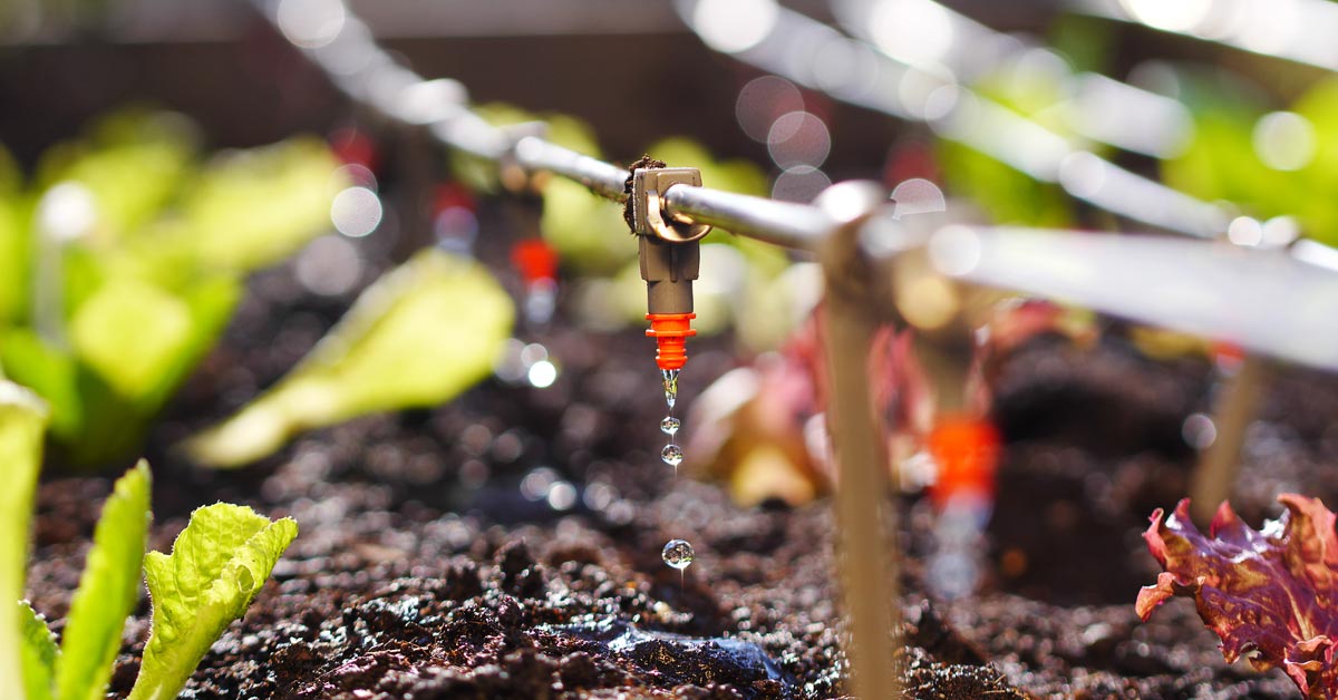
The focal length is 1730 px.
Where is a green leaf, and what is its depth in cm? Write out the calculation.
Position in the image: (379, 357)
Endpoints: (200, 460), (502, 289)
Span in the image = sqrt((502 - 200)**2 + (460 - 289)**2) = 347 px
True span ~ 9.6 cm
Depth = focal length * true span / span in the image = 1730 * 9.6 / 347 = 47.9 cm
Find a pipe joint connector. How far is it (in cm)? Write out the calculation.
Position in the image: (665, 259)
Endpoints: (660, 167), (674, 368)
Span in the image = sqrt((674 - 660)**2 + (368 - 167)**2) = 201 px
True span ~ 3.5 cm
Depth = focal length * true span / span in the image = 1730 * 3.5 / 201 = 30.1 cm
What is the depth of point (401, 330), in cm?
47.3
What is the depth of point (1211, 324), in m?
0.23
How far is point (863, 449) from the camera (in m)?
0.27
